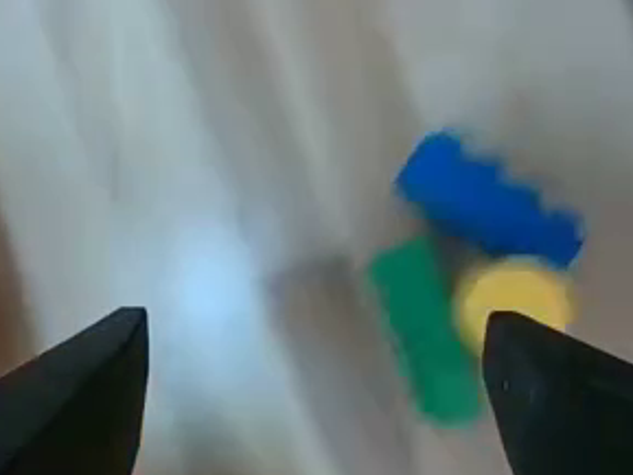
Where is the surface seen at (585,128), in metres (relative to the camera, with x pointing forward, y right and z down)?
(0.276, 0.101, -0.042)

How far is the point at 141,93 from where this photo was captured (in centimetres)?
28.5

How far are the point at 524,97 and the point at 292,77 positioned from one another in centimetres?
9.0

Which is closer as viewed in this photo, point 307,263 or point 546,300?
point 546,300

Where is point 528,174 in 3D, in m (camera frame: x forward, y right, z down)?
(0.277, 0.080, -0.024)

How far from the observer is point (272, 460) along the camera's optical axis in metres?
0.278

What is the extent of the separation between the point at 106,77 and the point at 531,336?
235mm

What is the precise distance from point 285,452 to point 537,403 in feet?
0.653

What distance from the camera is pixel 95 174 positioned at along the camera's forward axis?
285 millimetres

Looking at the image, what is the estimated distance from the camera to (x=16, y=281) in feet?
0.936

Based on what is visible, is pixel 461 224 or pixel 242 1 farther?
pixel 242 1

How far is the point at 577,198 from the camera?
0.904 feet

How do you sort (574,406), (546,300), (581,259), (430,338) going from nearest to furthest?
(574,406), (546,300), (430,338), (581,259)

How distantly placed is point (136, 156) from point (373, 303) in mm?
112

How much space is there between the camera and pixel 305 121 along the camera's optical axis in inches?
11.07

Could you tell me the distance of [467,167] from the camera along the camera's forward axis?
0.802 ft

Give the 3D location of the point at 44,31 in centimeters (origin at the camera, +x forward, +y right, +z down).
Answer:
(28.8, -11.5, -8.7)

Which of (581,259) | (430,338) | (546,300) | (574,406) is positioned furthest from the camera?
(581,259)

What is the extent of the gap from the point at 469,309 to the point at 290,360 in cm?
8.2

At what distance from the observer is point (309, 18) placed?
11.11 inches

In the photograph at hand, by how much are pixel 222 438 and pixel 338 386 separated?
0.050 m

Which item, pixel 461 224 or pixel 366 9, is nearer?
pixel 461 224

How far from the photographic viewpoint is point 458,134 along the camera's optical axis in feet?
0.913
